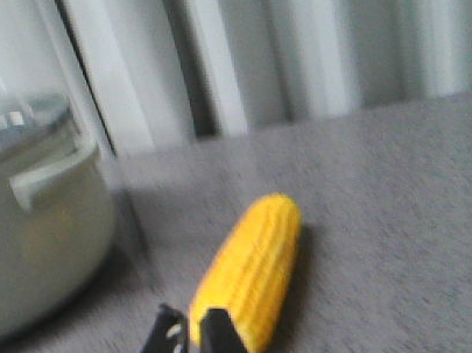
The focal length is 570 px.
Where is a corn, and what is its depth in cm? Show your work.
Pixel: (245, 282)
Endpoints: (213, 261), (288, 284)
Apparent size = sqrt((288 - 213)**2 + (284 - 261)**2) = 78 px
Physical size ~ 5.0 cm
Distance from the camera = focal length * physical size / apparent size = 570 * 5.0 / 78 = 36.5 cm
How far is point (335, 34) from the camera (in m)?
0.642
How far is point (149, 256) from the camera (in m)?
0.484
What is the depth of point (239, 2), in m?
0.658
